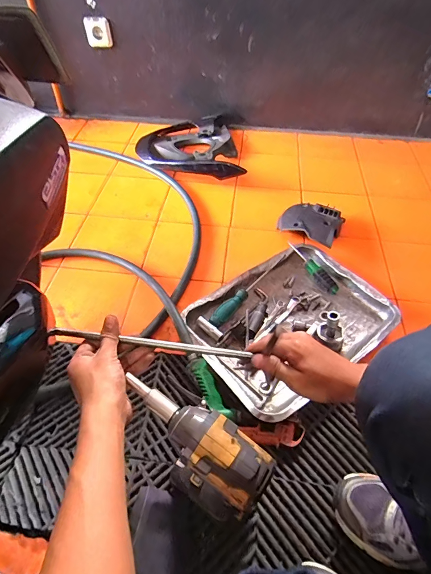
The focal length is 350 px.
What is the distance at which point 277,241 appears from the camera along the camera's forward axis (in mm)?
887

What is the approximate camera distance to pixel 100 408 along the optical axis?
1.153 feet

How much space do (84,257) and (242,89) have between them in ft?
2.763

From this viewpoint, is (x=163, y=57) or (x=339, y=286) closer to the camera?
(x=339, y=286)

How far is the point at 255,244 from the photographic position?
910 mm

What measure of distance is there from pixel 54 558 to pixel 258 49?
1268 mm

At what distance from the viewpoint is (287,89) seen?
1206mm

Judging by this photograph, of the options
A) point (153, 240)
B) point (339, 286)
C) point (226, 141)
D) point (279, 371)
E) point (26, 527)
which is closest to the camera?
point (279, 371)

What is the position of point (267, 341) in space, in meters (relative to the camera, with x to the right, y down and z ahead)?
(0.064, 0.067, 0.423)

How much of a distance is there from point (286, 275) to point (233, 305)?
16.0 centimetres

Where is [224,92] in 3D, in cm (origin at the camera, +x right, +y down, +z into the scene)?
(3.4, -69.7, 124.4)

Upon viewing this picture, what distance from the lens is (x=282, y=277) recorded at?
813 mm

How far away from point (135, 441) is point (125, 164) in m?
0.828

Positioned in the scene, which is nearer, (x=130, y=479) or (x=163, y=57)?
(x=130, y=479)

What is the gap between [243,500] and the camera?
0.335 metres

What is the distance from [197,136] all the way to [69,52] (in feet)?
1.631

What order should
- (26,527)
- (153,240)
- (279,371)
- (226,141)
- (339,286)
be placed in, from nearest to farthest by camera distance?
(279,371) < (26,527) < (339,286) < (153,240) < (226,141)

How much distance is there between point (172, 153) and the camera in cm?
108.7

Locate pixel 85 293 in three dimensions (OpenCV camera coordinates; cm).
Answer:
(-29.8, 1.5, 79.5)

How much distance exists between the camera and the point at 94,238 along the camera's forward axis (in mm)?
898

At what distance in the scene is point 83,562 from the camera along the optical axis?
23.0cm

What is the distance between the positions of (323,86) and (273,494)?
4.069 feet

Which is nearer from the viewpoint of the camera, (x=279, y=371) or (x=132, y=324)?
(x=279, y=371)
